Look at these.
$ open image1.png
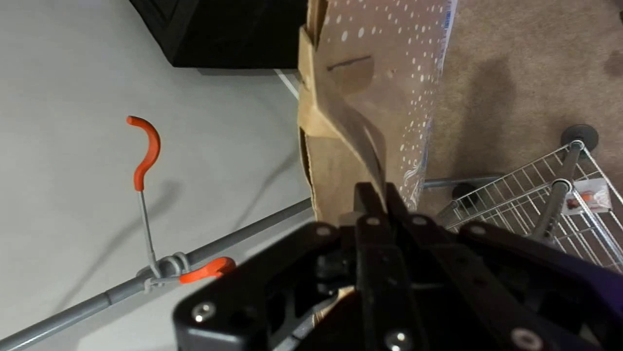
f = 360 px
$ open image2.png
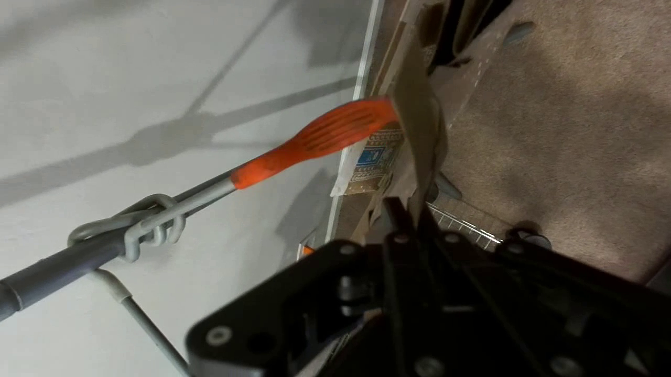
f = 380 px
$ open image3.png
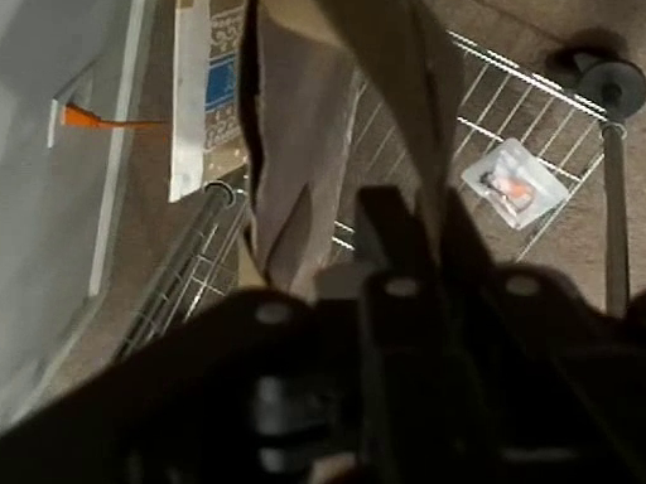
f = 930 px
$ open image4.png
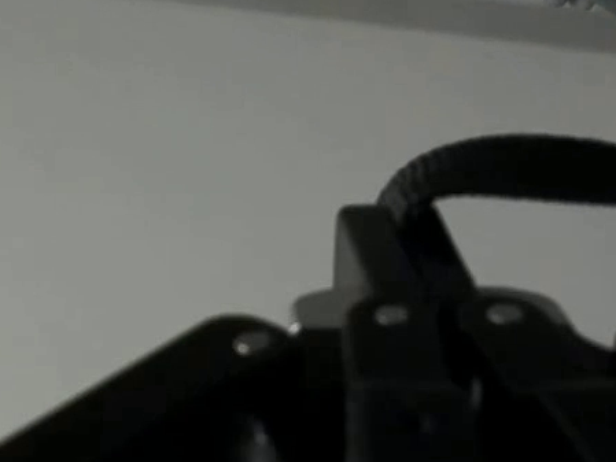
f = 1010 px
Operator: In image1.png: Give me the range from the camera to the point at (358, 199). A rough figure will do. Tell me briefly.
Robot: Depth: 15 cm.
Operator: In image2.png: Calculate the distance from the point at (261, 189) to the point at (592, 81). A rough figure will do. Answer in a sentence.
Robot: I'd say 95 cm.
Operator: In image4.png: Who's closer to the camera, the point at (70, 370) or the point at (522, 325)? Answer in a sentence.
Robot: That would be the point at (522, 325).
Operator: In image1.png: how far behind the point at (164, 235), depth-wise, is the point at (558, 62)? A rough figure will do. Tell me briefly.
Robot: Close to 19 cm.
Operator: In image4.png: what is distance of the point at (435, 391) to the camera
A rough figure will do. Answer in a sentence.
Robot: That's 11 cm.
